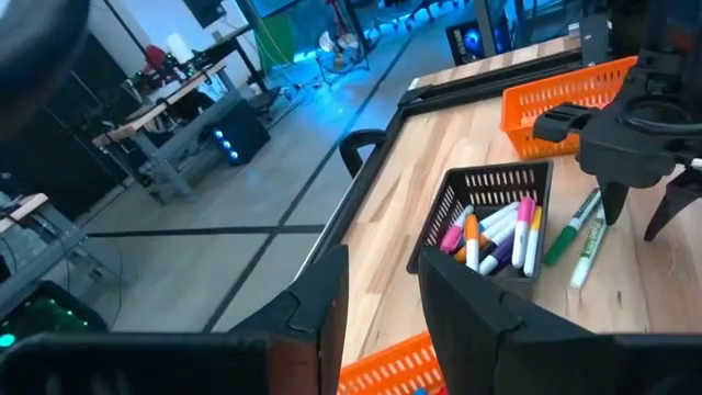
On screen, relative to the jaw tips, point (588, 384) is lower.
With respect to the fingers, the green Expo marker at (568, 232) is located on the right.
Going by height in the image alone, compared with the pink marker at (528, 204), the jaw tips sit lower.
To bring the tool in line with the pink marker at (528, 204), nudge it right.
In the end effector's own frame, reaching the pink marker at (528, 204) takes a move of 16.7 cm to the right, 7.1 cm down and 24.3 cm forward.
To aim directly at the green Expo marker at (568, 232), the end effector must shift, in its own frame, down.
